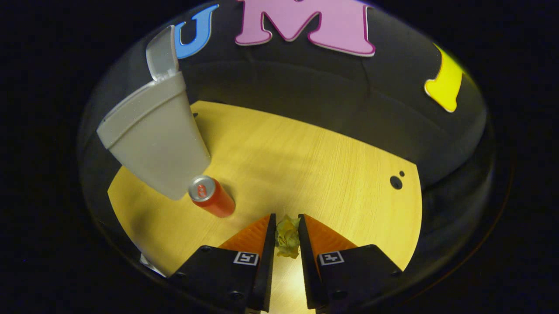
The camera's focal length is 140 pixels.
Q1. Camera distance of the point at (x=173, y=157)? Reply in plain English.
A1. The point at (x=173, y=157) has a depth from the camera of 9.0 inches.

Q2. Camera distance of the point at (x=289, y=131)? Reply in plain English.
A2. The point at (x=289, y=131) has a depth from the camera of 17.8 inches.

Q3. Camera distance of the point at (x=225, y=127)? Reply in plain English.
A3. The point at (x=225, y=127) has a depth from the camera of 17.4 inches.

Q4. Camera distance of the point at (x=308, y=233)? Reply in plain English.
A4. The point at (x=308, y=233) has a depth from the camera of 4.0 inches.

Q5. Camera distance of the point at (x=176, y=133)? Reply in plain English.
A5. The point at (x=176, y=133) has a depth from the camera of 8.5 inches.

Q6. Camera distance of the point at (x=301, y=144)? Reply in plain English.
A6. The point at (x=301, y=144) has a depth from the camera of 16.6 inches.

